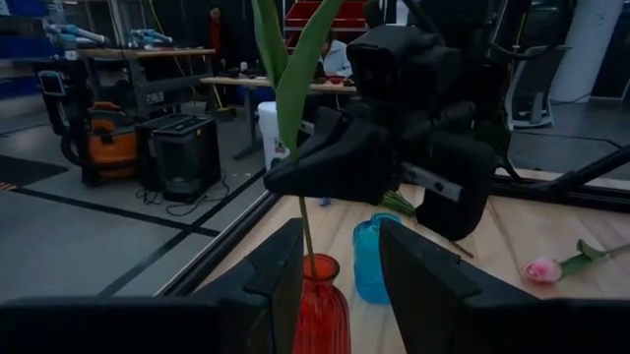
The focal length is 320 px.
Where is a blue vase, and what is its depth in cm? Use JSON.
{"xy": [368, 271], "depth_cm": 36.0}
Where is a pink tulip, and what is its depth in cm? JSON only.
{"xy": [541, 270], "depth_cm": 39.0}
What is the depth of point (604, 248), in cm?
47.7
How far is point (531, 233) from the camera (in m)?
0.511
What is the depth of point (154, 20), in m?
4.070
